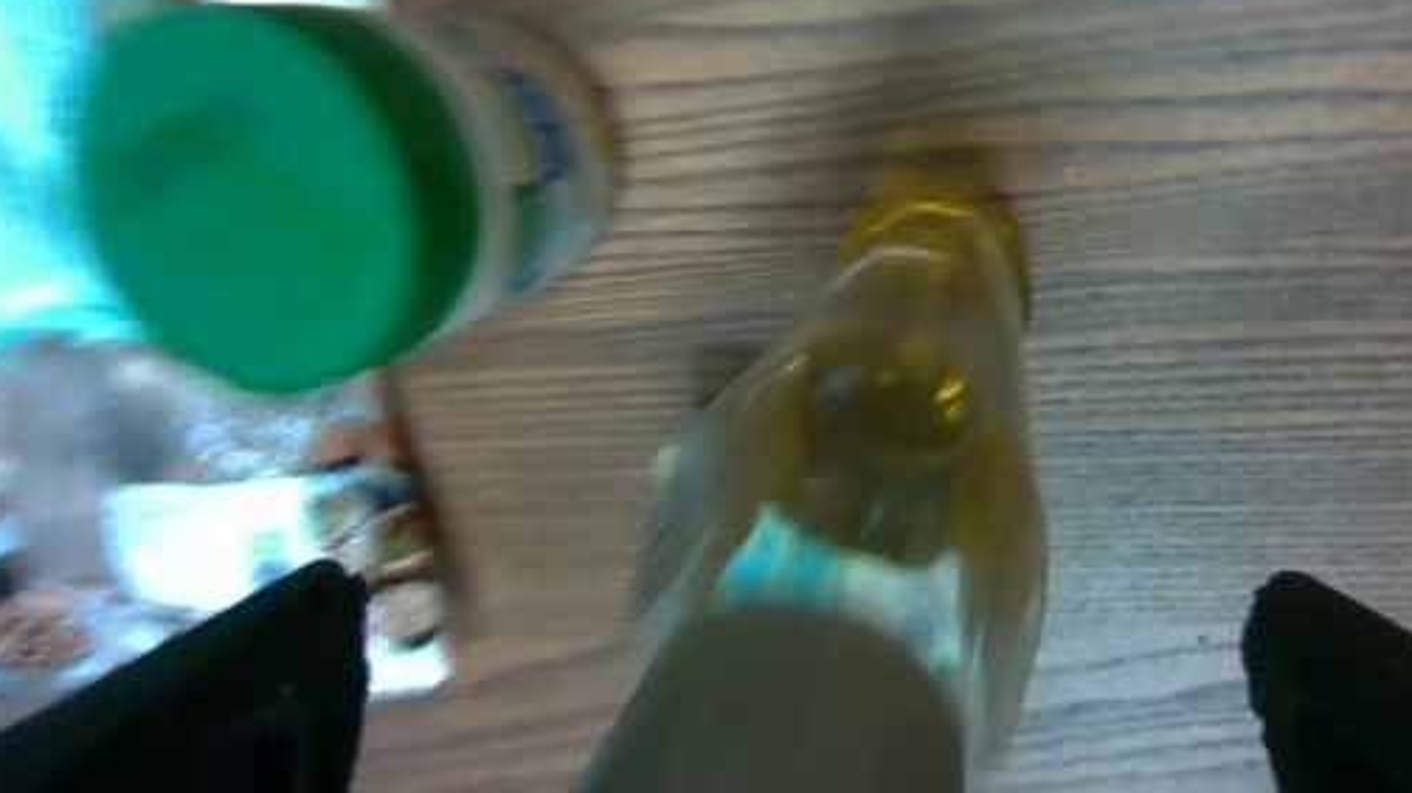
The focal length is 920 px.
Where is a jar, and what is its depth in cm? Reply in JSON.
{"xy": [347, 161], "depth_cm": 14.3}
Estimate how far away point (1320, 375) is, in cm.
20.4
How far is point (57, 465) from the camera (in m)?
0.235
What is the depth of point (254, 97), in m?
0.143
